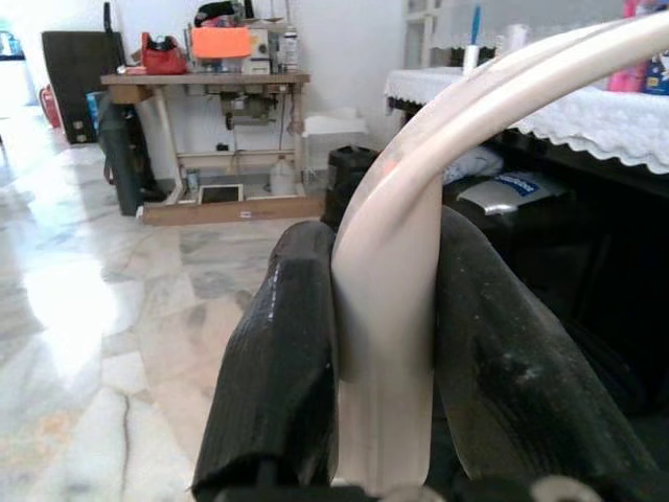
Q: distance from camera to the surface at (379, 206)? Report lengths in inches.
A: Roughly 2.5 in from the viewpoint.
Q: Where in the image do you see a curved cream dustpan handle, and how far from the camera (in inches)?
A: (386, 271), 2.7 in
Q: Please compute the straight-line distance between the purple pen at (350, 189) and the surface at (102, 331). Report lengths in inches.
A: I don't see a purple pen.
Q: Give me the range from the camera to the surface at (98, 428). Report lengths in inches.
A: It's roughly 39.0 in from the lens.
